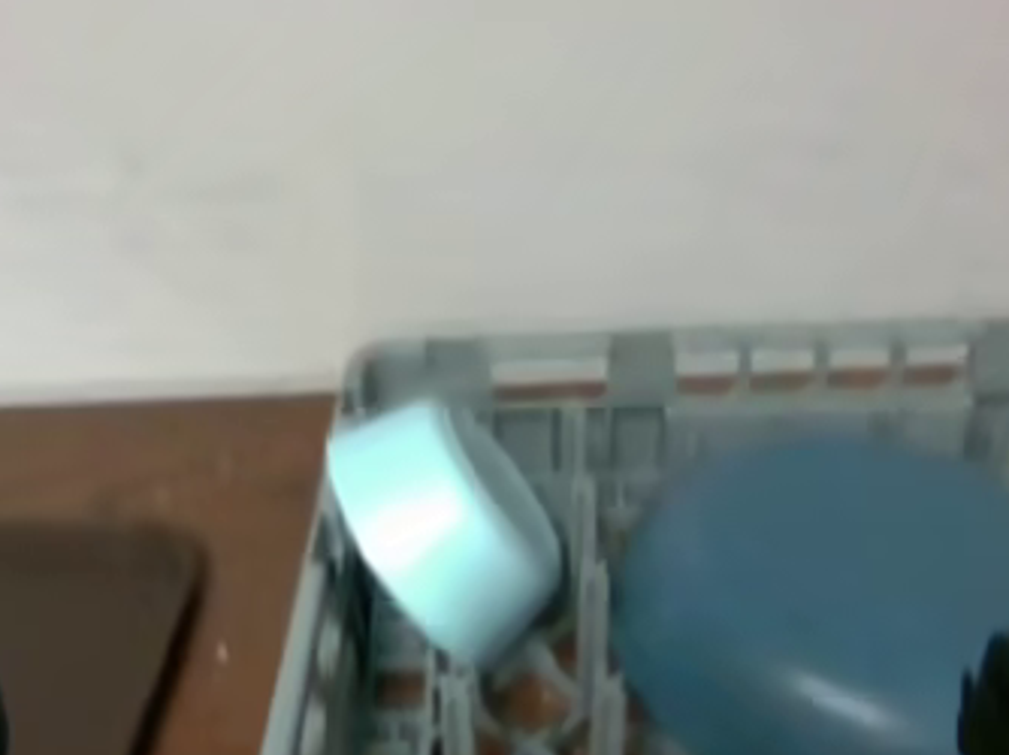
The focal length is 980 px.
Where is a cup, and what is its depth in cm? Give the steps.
Position in the image: (436, 502)
Opposite edges: (369, 417), (524, 630)
Size in pixels = √((524 − 369)² + (630 − 417)²) = 263 px
Actual size ≈ 10.6 cm
Distance from the camera = focal length × actual size ÷ size in pixels = 980 × 10.6 ÷ 263 = 39.5 cm
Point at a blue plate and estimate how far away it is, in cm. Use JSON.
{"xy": [832, 563], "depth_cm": 35.5}
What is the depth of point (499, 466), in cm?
43.0
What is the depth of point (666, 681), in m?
0.348
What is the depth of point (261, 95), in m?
0.546
